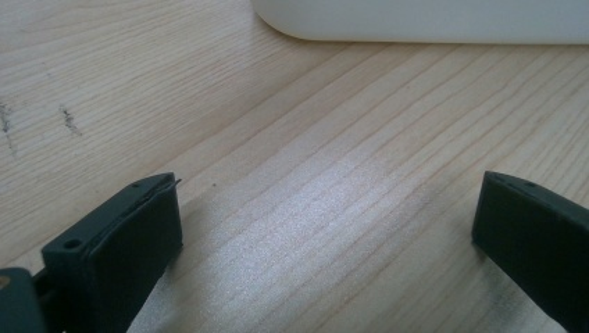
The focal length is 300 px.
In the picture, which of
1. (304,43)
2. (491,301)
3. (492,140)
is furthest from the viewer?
(304,43)

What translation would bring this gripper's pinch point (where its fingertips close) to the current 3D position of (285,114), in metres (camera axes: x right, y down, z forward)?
(-0.013, -0.028, 0.004)

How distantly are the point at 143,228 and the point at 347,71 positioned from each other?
0.10m

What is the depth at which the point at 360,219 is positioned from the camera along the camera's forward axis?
99 millimetres

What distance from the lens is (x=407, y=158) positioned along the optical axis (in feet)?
0.36

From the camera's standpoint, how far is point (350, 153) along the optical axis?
110 millimetres

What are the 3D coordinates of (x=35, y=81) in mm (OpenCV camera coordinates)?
(-109, -36, 125)

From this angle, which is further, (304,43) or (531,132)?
(304,43)

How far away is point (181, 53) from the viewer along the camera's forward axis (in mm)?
132

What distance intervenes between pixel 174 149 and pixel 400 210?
0.08m

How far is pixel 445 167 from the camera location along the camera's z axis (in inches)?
4.23

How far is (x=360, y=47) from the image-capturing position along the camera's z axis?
13.4cm

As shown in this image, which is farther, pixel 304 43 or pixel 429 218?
pixel 304 43

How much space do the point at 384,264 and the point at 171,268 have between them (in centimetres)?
6.6

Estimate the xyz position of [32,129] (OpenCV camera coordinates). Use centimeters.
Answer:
(-10.1, -1.4, 11.5)

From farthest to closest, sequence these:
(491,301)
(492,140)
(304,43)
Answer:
(304,43) > (492,140) > (491,301)

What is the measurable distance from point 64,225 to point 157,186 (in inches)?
1.91

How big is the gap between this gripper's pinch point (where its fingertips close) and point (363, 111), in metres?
0.03

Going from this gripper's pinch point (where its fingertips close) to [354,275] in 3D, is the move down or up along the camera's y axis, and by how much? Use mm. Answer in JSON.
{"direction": "down", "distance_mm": 26}

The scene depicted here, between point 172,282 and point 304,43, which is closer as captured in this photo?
point 172,282

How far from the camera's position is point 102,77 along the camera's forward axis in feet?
0.41

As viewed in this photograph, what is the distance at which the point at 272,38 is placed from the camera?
0.447 ft

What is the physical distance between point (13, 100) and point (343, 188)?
13.6 cm

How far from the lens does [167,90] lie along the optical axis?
0.12 meters

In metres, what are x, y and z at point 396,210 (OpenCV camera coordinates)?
(0.034, 0.015, 0.100)

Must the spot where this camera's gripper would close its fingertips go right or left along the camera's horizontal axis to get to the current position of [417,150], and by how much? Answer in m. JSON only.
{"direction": "right", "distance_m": 0.035}

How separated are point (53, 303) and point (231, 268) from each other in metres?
0.05
